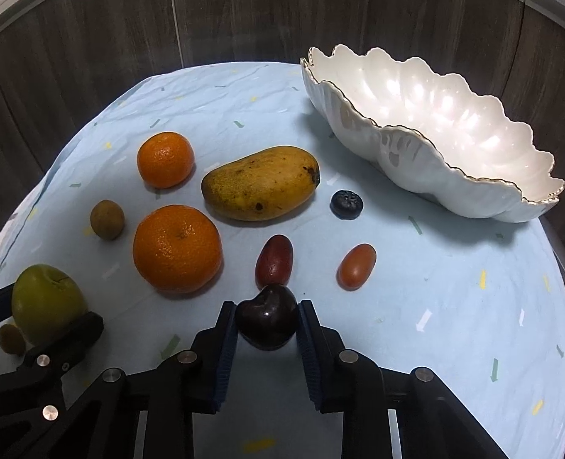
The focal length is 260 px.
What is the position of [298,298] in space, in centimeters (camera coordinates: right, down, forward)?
(0.9, 3.6, 13.1)

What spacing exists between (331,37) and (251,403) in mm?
671

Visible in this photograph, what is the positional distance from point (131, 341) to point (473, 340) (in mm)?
196

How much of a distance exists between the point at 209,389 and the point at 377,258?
121 mm

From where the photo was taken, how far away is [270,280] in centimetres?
12.7

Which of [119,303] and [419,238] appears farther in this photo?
[419,238]

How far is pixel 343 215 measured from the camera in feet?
0.544

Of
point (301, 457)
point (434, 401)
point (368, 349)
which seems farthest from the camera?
point (368, 349)

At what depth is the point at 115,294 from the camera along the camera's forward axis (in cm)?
12.5

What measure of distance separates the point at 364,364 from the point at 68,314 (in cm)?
13.5

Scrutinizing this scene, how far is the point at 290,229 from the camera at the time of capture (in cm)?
16.0

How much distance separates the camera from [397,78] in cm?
27.4

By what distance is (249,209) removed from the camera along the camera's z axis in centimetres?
14.6

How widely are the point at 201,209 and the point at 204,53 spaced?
0.430m

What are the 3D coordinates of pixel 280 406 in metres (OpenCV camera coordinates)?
(0.000, 0.080, 0.096)

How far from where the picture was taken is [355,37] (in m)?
0.490

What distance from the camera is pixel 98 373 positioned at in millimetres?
94

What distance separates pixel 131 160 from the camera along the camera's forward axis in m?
0.200

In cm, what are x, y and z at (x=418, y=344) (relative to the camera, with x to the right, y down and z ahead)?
(7.4, 6.0, 11.4)

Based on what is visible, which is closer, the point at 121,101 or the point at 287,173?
the point at 287,173

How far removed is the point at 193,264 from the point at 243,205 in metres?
0.047

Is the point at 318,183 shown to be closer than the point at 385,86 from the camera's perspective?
Yes

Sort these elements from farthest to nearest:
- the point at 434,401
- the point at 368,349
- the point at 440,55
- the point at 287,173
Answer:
the point at 440,55
the point at 287,173
the point at 368,349
the point at 434,401
